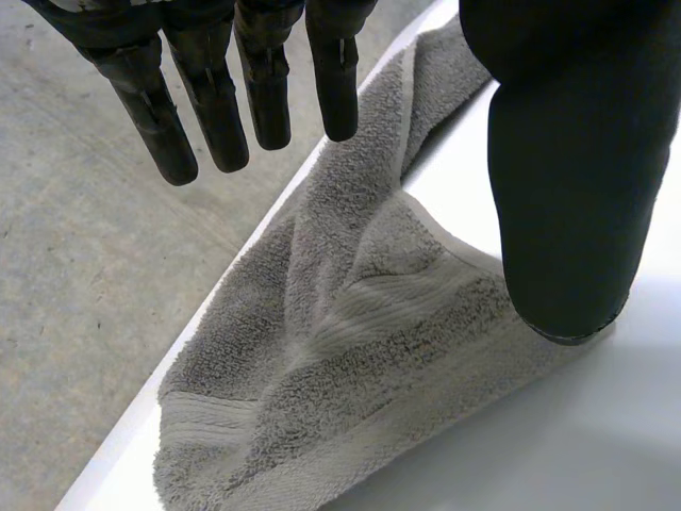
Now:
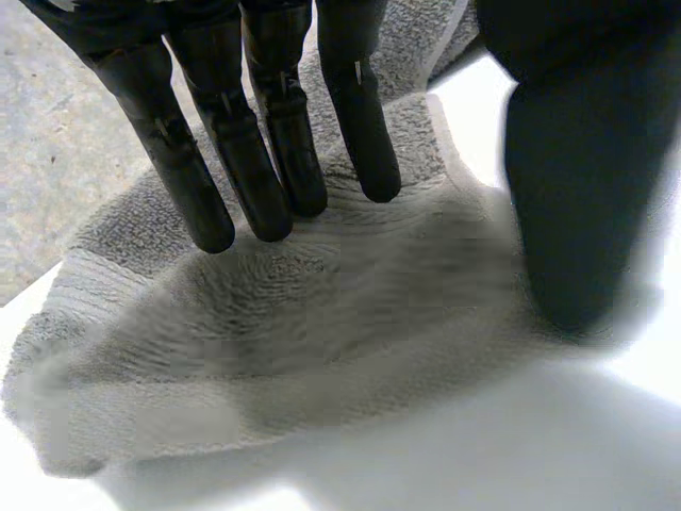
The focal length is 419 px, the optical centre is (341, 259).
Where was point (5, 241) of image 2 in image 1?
[71, 411]
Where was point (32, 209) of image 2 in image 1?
[89, 374]
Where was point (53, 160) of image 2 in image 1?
[99, 326]
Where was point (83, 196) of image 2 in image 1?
[129, 349]
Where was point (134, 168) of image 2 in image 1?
[168, 312]
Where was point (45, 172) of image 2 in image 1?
[94, 339]
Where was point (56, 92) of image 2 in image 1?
[92, 267]
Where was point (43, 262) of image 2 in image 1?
[106, 420]
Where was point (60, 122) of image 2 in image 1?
[99, 292]
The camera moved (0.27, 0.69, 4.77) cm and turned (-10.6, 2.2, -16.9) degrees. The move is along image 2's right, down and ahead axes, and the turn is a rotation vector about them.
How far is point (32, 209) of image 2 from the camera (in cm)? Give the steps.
In image 1: (89, 374)
Lens distortion: small
Without the rotation = (89, 374) rotated by (10.6, -2.2, 16.9) degrees = (60, 217)
Parallax in x = 60 - 32 = 28 px
Pixels from centre = 60 - 341 = -281 px
Depth = (focal length * move right - pixels from centre * move ahead) / parallax = (419 * 0.27 - (-281) * 4.77) / 28 = (113.13 - (-1340.37)) / 28 = 1453.5 / 28 = 51.9 cm
